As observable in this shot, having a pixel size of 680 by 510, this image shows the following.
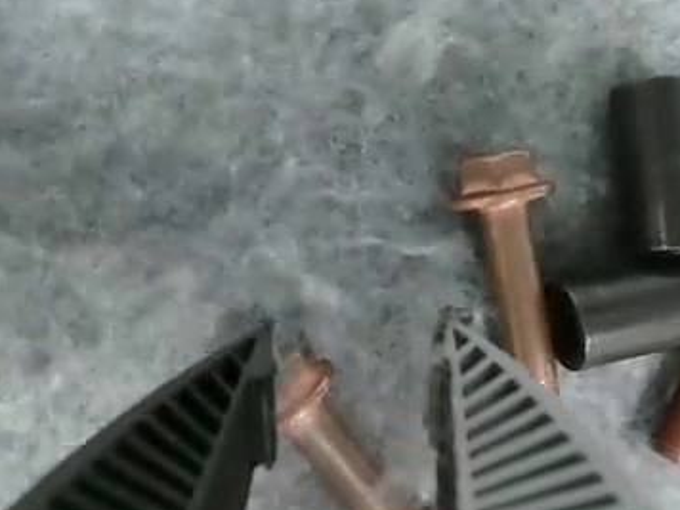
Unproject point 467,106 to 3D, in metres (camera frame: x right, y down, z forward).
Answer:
(0.026, -0.031, 0.179)

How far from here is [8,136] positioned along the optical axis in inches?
6.34

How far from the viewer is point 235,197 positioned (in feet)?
0.553

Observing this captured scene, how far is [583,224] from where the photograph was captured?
0.182 m

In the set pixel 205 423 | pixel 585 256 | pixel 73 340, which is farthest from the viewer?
pixel 585 256

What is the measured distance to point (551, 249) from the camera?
0.592 feet

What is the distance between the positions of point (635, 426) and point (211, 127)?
0.106 meters

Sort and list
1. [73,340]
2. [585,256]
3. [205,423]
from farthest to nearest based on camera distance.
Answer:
1. [585,256]
2. [73,340]
3. [205,423]

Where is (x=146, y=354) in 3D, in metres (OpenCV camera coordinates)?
(-0.037, 0.019, 0.164)

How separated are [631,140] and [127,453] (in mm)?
119

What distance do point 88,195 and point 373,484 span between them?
0.255 feet

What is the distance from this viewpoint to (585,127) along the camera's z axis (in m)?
0.184

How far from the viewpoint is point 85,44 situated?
0.541 ft

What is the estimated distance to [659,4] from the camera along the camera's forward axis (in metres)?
0.188

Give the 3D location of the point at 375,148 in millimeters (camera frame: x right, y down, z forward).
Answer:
(7, -22, 175)

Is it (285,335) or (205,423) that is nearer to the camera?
(205,423)

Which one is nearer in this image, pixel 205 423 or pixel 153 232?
pixel 205 423

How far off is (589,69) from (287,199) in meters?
0.071

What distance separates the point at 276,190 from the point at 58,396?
0.057 metres

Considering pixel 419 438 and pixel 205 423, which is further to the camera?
pixel 419 438

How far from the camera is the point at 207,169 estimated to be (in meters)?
0.168

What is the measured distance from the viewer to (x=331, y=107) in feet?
0.569

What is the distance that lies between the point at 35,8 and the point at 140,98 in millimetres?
26
